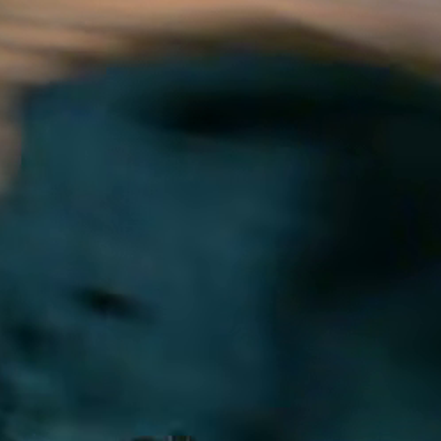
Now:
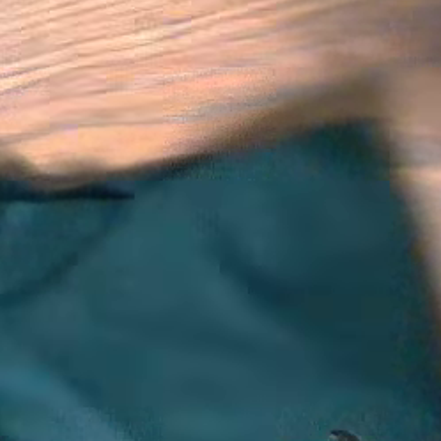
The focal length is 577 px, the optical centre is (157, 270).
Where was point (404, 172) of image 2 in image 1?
out of view
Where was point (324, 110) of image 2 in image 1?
out of view
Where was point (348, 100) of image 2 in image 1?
out of view
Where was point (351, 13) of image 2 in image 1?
out of view
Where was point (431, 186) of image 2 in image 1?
out of view
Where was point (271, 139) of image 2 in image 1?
out of view
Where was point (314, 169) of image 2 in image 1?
out of view
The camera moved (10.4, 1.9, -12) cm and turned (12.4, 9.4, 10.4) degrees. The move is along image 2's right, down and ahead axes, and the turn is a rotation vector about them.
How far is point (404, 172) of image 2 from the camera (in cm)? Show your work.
In image 1: out of view, so can't triangulate
Estimated depth ≈ 21.0 cm
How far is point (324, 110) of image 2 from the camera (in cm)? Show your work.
In image 1: out of view, so can't triangulate
Estimated depth ≈ 22.0 cm
